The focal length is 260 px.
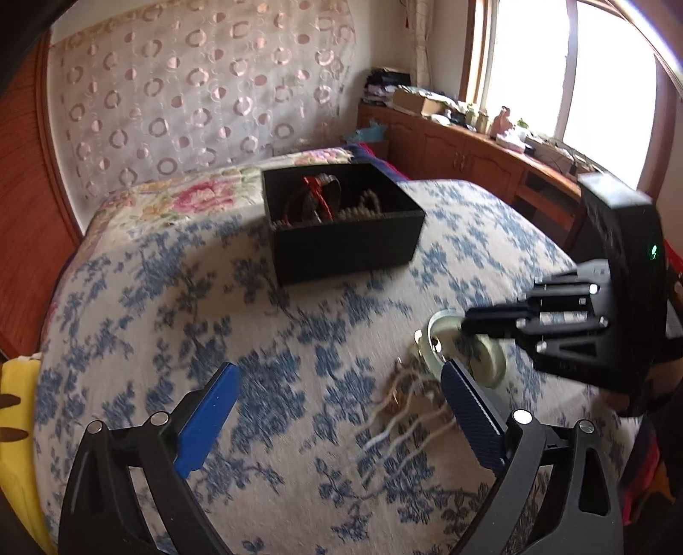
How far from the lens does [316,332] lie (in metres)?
0.184

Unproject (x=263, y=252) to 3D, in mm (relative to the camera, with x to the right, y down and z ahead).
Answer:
(-74, -36, 241)

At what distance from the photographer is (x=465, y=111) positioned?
134.2 centimetres

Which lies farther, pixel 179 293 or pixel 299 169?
pixel 299 169

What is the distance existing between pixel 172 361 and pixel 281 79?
204.7 centimetres

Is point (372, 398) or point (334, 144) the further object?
point (334, 144)

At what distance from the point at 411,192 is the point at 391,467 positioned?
0.344 metres

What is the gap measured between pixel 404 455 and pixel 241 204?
0.941 metres

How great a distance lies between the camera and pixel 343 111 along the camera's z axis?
1791 millimetres

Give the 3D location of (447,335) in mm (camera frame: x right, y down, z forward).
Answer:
(81, 34, 188)

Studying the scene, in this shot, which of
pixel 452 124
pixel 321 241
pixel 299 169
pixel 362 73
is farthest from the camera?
pixel 362 73

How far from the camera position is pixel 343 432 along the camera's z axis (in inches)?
5.35

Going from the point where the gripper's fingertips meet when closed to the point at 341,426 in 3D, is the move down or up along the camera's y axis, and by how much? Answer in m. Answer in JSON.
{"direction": "down", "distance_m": 0.044}

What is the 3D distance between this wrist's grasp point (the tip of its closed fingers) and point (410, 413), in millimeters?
61

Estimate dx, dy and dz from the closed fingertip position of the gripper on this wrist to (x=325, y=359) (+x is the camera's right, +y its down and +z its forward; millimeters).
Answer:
(-10, 11, 39)

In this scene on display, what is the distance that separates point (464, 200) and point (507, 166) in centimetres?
103.1

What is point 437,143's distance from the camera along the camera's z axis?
1352 mm

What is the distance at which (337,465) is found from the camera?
0.122 metres

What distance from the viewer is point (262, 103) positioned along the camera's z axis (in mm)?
1495

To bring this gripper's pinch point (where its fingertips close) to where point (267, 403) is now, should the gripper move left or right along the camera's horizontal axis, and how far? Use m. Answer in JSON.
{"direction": "left", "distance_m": 0.045}

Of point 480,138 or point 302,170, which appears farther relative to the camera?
point 480,138

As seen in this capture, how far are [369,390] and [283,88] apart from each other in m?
2.079

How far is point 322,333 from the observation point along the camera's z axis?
0.603 ft

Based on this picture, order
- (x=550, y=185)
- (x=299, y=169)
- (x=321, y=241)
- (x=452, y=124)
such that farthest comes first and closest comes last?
(x=452, y=124) > (x=550, y=185) > (x=299, y=169) > (x=321, y=241)

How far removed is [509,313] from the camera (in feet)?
0.520

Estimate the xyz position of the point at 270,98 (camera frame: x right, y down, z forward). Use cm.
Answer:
(-51.4, -140.4, 149.7)

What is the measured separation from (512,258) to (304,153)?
4.215ft
